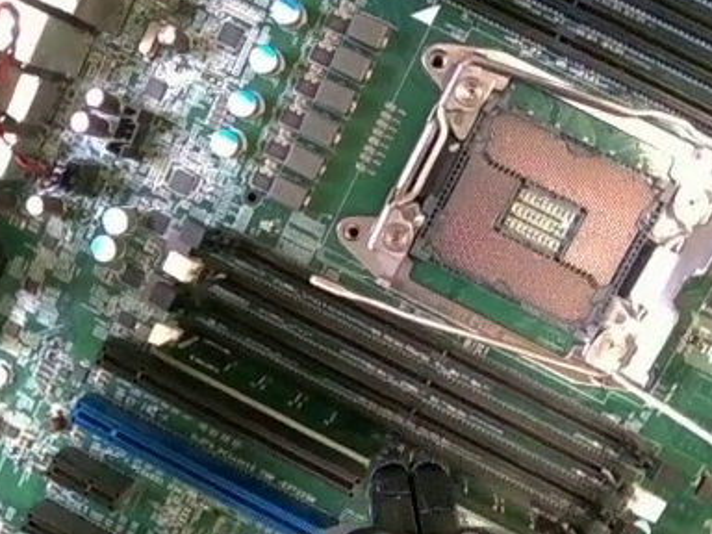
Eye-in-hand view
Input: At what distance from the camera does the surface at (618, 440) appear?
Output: 8.3in.
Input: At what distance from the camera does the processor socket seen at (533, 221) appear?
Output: 8.4in.
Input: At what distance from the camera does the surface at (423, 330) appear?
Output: 8.6in.
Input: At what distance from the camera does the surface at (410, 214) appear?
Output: 8.4in.
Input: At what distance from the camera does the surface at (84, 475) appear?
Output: 8.9in.
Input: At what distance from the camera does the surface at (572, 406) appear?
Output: 8.5in.
